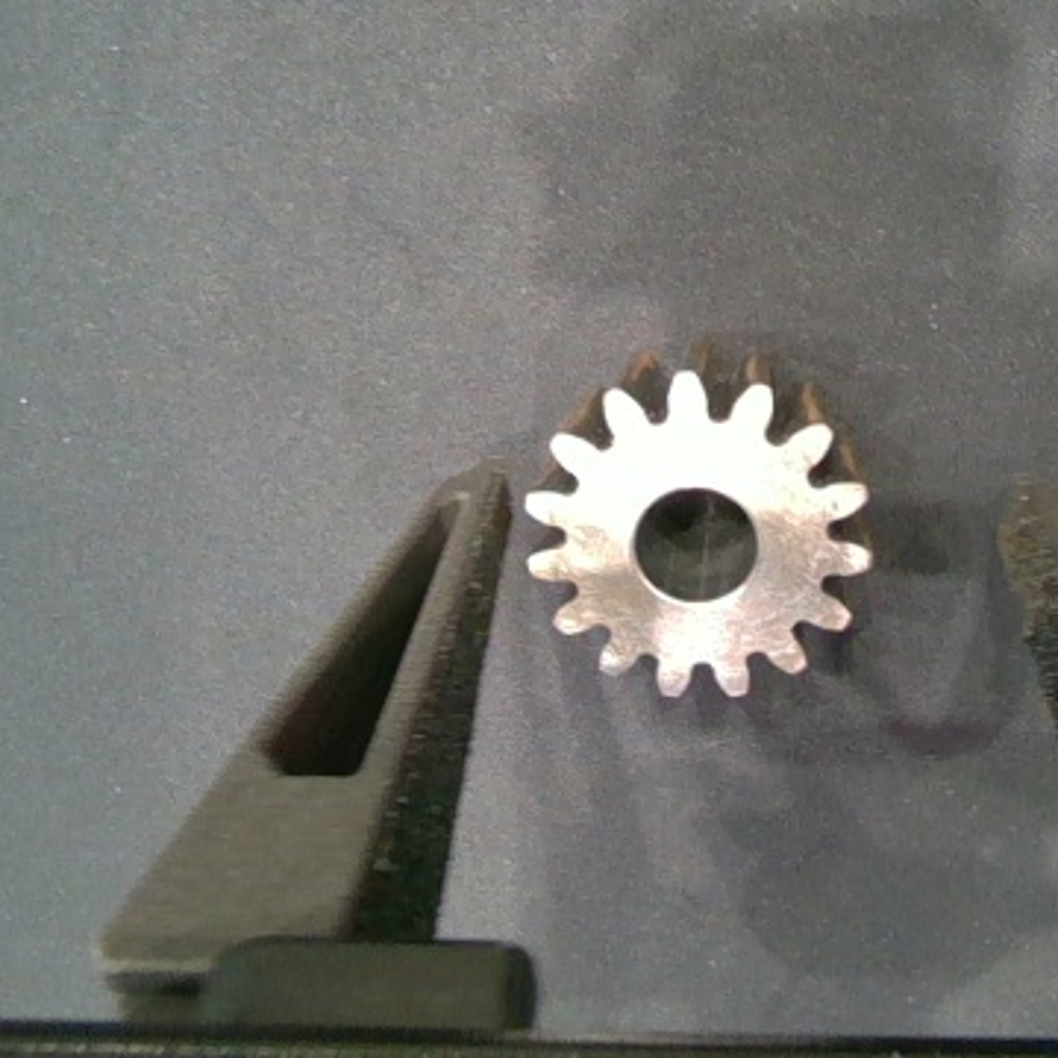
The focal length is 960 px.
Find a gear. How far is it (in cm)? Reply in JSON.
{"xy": [697, 556], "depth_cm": 13.2}
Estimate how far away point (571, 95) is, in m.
0.121
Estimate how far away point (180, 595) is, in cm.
15.1
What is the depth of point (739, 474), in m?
0.111
